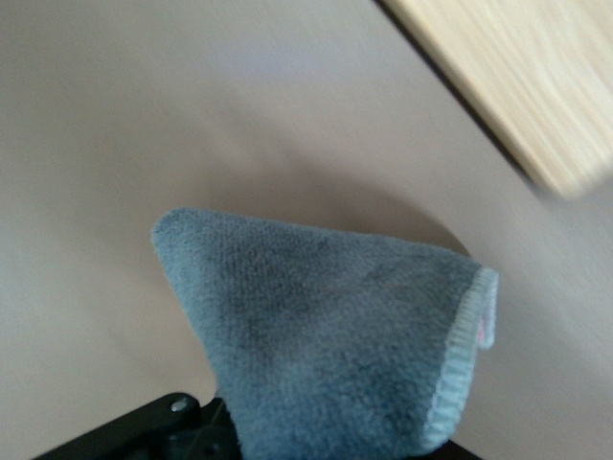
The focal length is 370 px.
Q1. Which sits further from the lens, the board at 517,77 or the dark grey cloth at 326,334?
A1. the board

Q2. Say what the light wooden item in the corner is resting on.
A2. The light wooden item is resting on a plain greyish-beige surface.

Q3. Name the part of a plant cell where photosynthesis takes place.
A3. The chloroplast.

Q4. Is it more than 300 mm from the camera to the surface at 383,103? Return a boolean.
A4. false

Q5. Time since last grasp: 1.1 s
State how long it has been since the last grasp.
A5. It has been 1.1 s since the last grasp.

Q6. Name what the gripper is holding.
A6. A folded blue-grey cloth.

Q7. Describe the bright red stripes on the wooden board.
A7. It has no red stripes, just pale wood grain.

